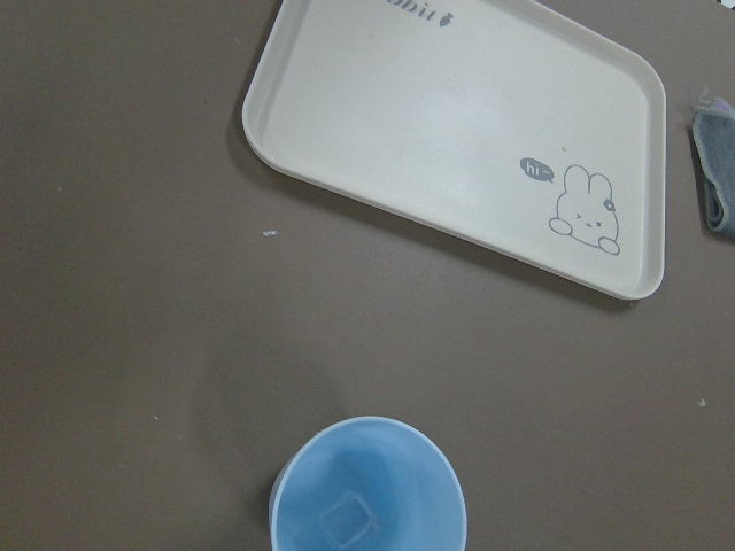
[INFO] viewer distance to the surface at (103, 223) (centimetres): 28.0
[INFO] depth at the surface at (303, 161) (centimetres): 32.6
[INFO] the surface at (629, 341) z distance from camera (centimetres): 36.2
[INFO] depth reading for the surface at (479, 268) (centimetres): 34.3
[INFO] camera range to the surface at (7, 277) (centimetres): 25.8
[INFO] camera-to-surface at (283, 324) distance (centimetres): 29.3
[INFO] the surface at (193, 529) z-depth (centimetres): 24.9
